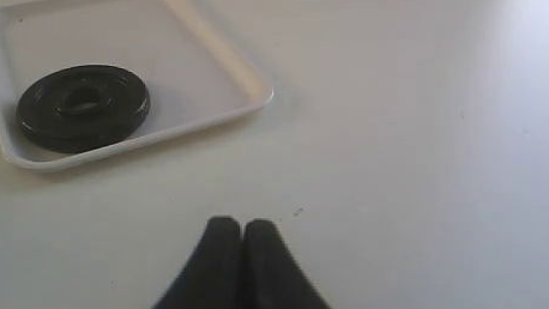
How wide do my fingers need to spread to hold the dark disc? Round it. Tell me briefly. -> Looks like 4 inches.
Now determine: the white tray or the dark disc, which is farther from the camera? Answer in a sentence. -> The white tray is more distant.
